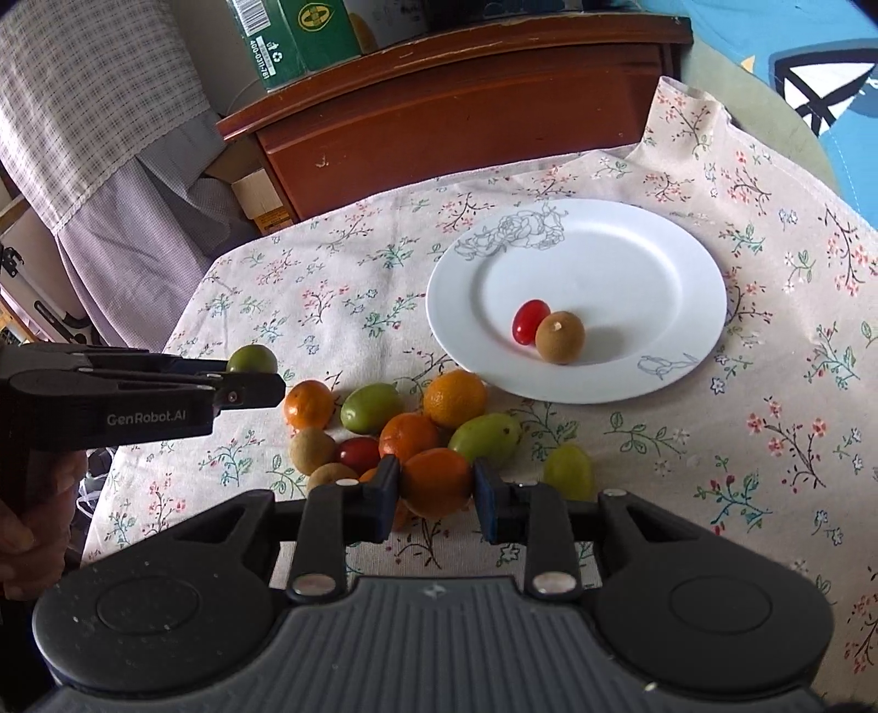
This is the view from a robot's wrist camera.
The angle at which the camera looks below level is 47 degrees.
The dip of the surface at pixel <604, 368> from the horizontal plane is 17 degrees.
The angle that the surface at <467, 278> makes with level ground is 20 degrees.
